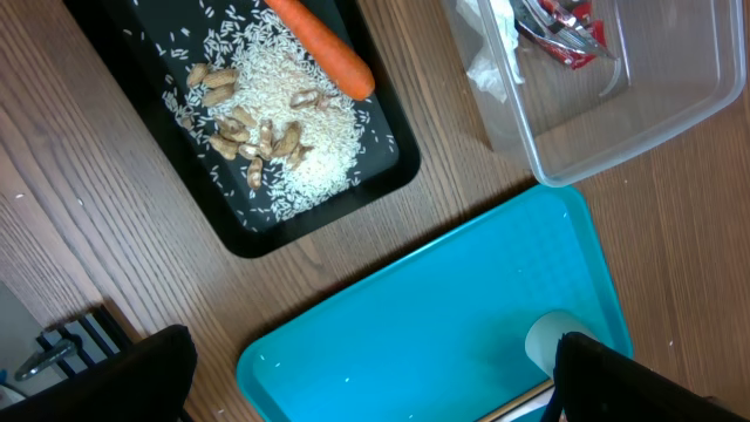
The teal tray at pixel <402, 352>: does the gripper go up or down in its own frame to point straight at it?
down
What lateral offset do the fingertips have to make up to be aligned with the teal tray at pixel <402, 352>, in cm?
right by 2.9
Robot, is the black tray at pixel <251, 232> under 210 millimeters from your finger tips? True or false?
false
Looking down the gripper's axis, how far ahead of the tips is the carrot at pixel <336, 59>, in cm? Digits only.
26.1
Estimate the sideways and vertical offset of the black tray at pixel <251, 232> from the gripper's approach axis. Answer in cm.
left by 11.8, down by 10.3
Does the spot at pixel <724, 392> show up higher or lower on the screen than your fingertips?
lower
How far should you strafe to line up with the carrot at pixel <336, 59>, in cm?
left by 3.2
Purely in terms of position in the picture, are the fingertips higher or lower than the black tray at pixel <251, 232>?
lower
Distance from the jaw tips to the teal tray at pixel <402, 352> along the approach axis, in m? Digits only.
0.245
